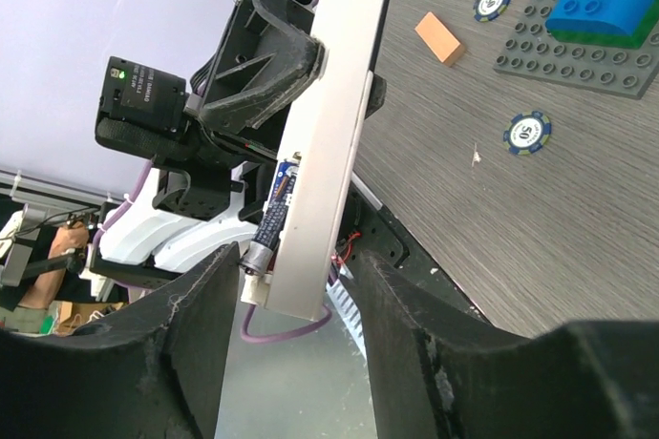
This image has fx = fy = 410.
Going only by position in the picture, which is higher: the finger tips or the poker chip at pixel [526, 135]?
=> the poker chip at pixel [526, 135]
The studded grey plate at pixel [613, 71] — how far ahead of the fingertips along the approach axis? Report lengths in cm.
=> 19.6 cm
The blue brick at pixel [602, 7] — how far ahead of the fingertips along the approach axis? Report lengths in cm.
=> 21.2 cm
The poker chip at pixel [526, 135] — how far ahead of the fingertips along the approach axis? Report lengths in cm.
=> 19.5 cm
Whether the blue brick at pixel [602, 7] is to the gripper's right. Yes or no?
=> yes
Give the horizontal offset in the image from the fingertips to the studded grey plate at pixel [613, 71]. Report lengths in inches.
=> right 9.2 in
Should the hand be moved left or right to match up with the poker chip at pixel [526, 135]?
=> right
